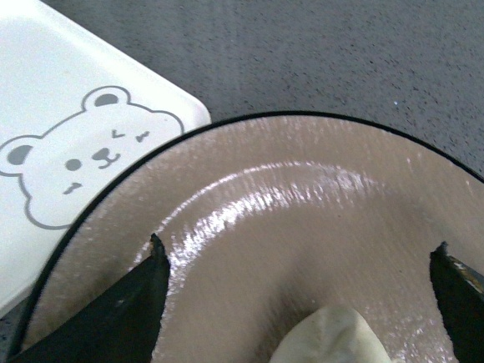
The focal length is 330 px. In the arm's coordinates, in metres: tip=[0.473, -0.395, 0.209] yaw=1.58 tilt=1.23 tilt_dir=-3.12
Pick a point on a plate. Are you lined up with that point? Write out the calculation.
Plate: at (284, 216)
Where the gripper would land if it went straight down: (288, 324)
Gap right in the image ≈ -0.001 m
Gap up in the image ≈ 0.051 m
Image right, in the arm's axes = (cos(yaw), sin(yaw)) = (cos(1.58), sin(1.58)) = (-0.009, 1.000)
Image up, in the arm's axes = (-sin(yaw), cos(yaw)) = (-1.000, -0.009)
Move = gap right × image right + gap up × image up = -0.001 × (-0.009, 1.000) + 0.051 × (-1.000, -0.009) = (-0.051, -0.001) m
Goal = tip + move = (0.473, -0.395) + (-0.051, -0.001) = (0.422, -0.396) m
Length of the move = √((-0.051)² + (-0.001)²) = 0.051 m
Lined up (within 0.02 m)? 0.051 ≥ 0.02, so no
